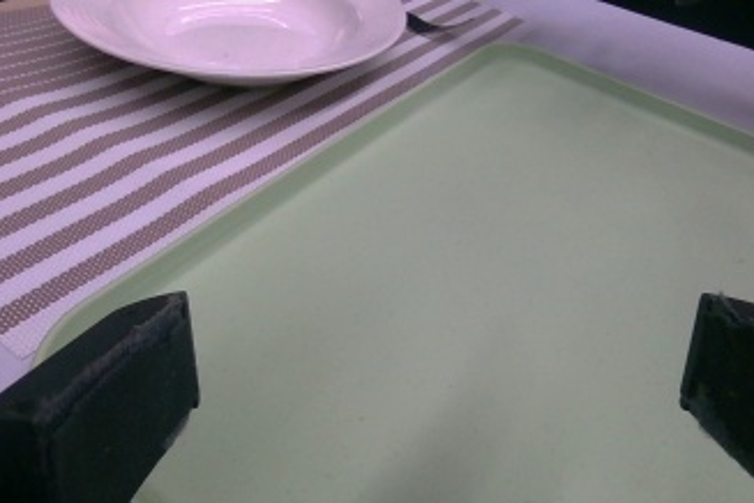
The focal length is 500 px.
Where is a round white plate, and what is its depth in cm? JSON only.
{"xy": [245, 42], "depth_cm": 33.6}
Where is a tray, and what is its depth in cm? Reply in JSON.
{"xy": [446, 289], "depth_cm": 21.8}
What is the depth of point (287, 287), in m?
0.206
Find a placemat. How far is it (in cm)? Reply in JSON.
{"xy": [79, 153], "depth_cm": 24.9}
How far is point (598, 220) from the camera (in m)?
0.264
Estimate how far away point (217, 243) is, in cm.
21.4
